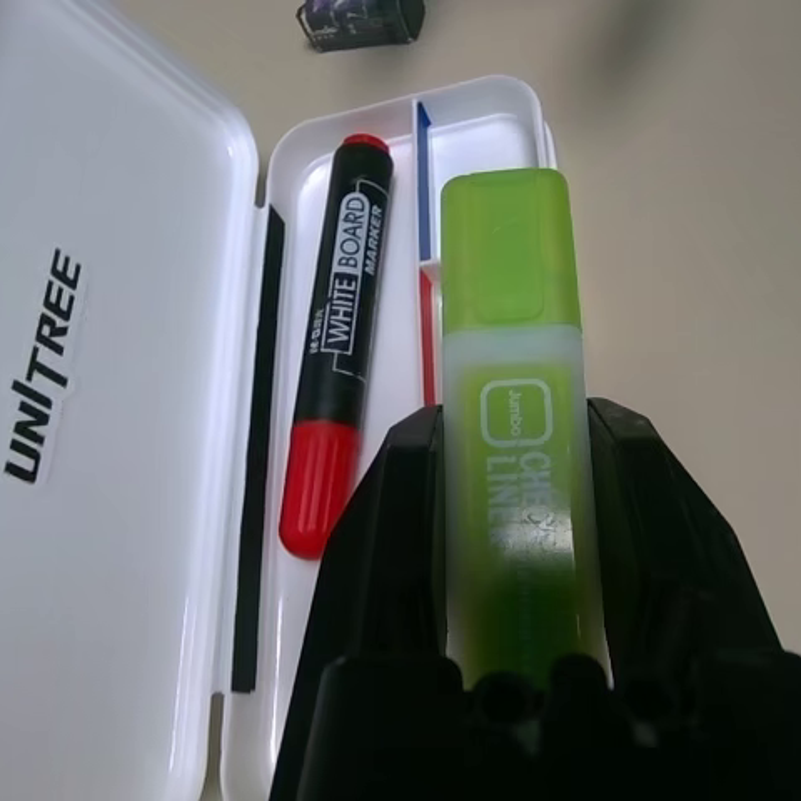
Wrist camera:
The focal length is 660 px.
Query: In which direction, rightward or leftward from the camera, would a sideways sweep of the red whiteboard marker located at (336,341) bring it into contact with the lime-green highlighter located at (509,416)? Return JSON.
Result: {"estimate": "rightward"}
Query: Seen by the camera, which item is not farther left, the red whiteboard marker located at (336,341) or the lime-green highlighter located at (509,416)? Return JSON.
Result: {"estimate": "the lime-green highlighter"}
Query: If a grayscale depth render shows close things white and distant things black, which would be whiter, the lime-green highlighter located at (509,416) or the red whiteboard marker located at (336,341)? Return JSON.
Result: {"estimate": "the lime-green highlighter"}
